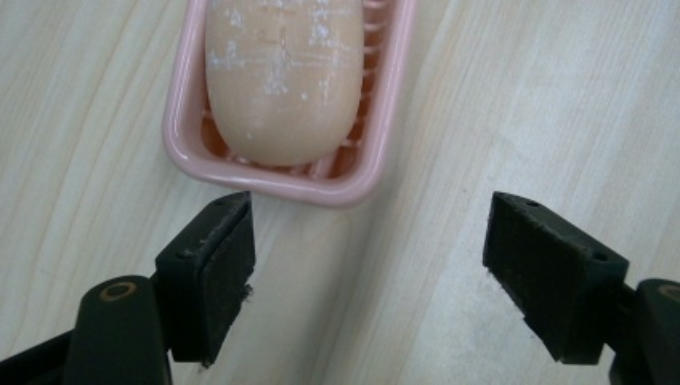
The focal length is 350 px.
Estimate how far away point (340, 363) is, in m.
0.157
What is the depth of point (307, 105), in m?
0.114
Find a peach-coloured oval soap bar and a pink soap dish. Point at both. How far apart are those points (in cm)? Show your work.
Peach-coloured oval soap bar: pixel (284, 44), depth ≈ 11.2 cm
Pink soap dish: pixel (331, 182), depth ≈ 12.6 cm
Offset in the image plane ≈ 4.7 cm
Depth offset = 12.6 - 11.2 = 1.4 cm
Distance = sqrt(offset in the image plane^2 + depth offset^2) = sqrt(4.7^2 + 1.4^2) = 4.9 cm
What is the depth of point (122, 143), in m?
0.164
